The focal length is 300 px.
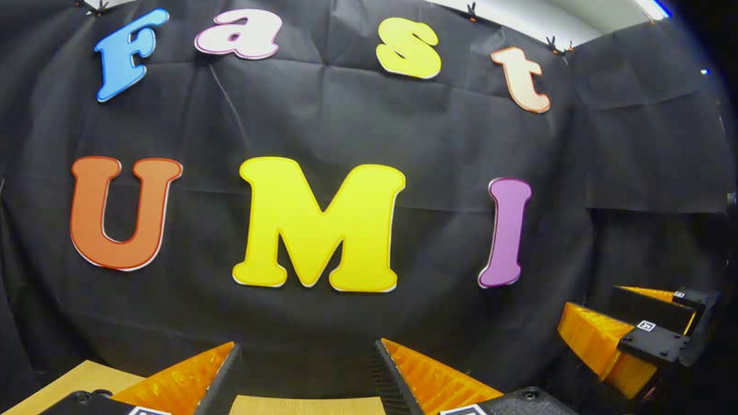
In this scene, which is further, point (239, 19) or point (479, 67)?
point (479, 67)

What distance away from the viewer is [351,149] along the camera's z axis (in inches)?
23.74

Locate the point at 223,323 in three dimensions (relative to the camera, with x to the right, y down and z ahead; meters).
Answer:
(-0.287, 0.270, 0.495)

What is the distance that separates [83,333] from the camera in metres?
0.375

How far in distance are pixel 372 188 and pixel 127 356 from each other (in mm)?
722

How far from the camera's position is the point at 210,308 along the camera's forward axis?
491mm

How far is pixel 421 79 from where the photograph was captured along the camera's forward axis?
0.677m

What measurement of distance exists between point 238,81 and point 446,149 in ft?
1.662

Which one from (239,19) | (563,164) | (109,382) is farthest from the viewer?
(563,164)

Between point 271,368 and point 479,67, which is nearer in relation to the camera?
point 271,368

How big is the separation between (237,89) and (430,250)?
1.921ft

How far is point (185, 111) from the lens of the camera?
0.506 meters

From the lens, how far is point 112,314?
1.358 ft

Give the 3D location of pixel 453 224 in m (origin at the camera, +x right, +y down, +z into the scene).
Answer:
(0.197, 0.042, 0.661)

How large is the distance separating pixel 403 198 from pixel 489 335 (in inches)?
19.00

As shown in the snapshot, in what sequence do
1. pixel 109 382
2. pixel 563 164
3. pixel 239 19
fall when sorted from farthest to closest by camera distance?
pixel 563 164 > pixel 239 19 > pixel 109 382

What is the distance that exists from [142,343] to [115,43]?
89.2cm

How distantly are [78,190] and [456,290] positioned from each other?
92.4 centimetres

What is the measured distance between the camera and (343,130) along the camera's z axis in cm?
60.1

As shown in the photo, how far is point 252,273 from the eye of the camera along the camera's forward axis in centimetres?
52.2

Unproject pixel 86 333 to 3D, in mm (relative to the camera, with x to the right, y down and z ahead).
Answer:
(-645, 340, 378)

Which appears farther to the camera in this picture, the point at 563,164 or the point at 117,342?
the point at 563,164

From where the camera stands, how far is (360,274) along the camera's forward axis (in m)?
0.583
